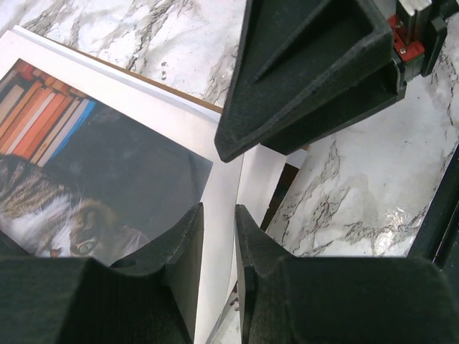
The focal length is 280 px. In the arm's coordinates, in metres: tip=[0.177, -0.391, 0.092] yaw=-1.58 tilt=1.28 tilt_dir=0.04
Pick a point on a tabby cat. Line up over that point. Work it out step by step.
Tabby cat: at (46, 216)
Going straight down, the gripper lands at: (239, 237)
Offset right in the picture ≈ -0.174 m
Offset up in the picture ≈ 0.022 m
Picture right, in the arm's axes = (cos(yaw), sin(yaw)) = (cos(-1.58), sin(-1.58)) = (-0.009, -1.000)
Picture up, in the arm's axes = (-sin(yaw), cos(yaw)) = (1.000, -0.009)
Move = offset right · picture right + offset up · picture up = -0.174 · (-0.009, -1.000) + 0.022 · (1.000, -0.009) = (0.024, 0.174) m
New position = tip + move = (0.177, -0.391) + (0.024, 0.174) = (0.201, -0.217) m
Length of the move = √(0.024² + 0.174²) = 0.176 m
Lined up to begin with (within 0.02 m)? 0.176 ≥ 0.02, so no
